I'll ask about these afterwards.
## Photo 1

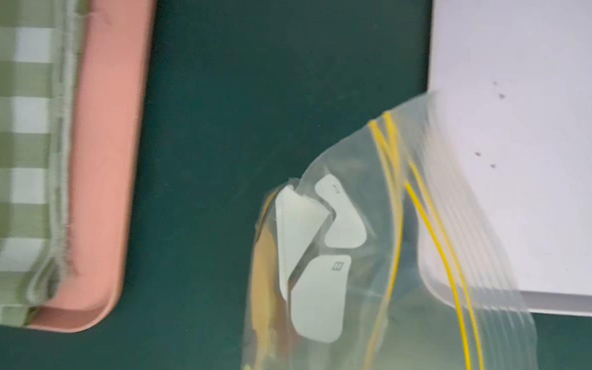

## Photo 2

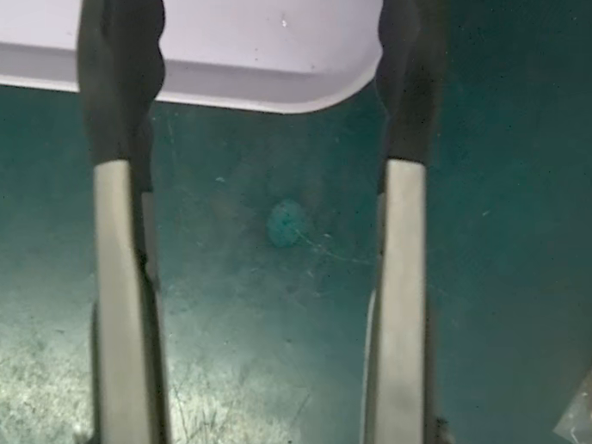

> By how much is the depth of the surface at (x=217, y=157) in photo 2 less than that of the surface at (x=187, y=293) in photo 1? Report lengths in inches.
3.1 inches.
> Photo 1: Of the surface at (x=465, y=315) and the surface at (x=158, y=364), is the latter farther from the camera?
Yes.
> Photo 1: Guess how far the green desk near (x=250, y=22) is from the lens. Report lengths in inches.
10.8 inches.
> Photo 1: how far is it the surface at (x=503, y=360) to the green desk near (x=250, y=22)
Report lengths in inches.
12.1 inches.
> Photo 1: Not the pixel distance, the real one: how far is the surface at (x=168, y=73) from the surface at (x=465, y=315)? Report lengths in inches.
11.1 inches.
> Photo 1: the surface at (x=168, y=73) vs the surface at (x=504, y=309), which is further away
The surface at (x=168, y=73).
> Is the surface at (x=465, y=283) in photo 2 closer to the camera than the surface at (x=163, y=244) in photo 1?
Yes.
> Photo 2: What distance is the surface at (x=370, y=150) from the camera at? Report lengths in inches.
7.6 inches.
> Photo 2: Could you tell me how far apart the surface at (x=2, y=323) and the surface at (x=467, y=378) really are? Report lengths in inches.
6.4 inches.
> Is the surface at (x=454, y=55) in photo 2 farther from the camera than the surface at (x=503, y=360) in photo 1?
No.
